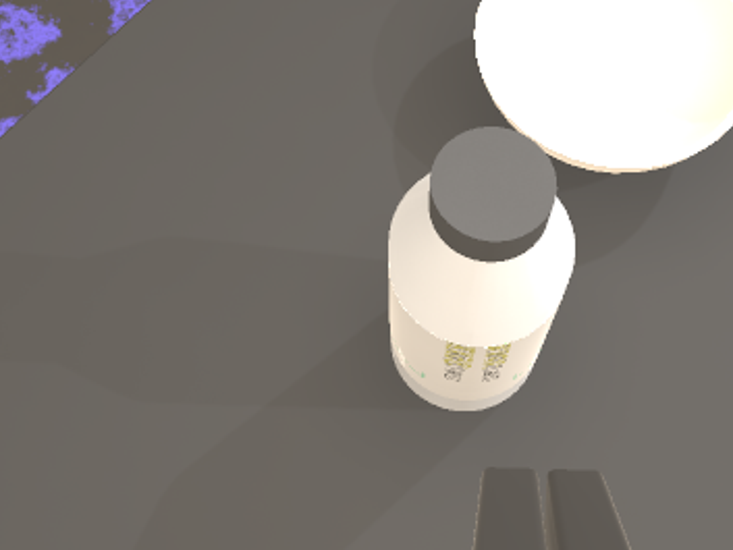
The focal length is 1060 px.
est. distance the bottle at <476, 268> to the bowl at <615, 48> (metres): 0.176
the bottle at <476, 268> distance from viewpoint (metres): 0.259
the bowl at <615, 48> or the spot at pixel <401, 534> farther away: bowl at <615, 48>
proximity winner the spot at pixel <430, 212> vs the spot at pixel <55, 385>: spot at pixel <430, 212>
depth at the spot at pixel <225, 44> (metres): 0.406
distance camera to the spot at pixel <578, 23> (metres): 0.400
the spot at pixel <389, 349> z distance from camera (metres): 0.362
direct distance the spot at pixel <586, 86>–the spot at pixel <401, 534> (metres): 0.176
